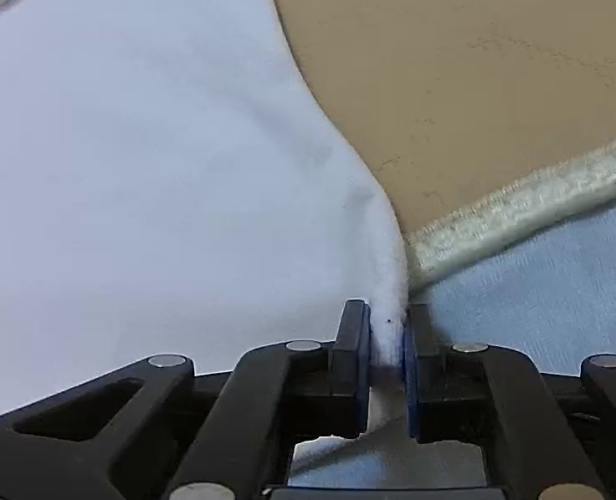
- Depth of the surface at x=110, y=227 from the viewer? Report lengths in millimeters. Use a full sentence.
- From where the picture was taken, the surface at x=110, y=227 is about 225 millimeters away.
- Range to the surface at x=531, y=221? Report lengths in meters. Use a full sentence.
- In camera coordinates, the surface at x=531, y=221 has a depth of 0.163 meters.
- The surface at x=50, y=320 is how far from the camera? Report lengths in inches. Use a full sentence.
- The distance from the camera to the surface at x=50, y=320 is 8.4 inches.
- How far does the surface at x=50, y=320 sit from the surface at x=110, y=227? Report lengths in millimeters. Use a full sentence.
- The distance of the surface at x=110, y=227 from the surface at x=50, y=320 is about 41 millimeters.
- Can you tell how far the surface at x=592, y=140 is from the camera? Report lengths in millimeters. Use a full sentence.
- From the lens, the surface at x=592, y=140 is about 169 millimeters away.
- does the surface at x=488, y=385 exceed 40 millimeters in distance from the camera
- Yes.
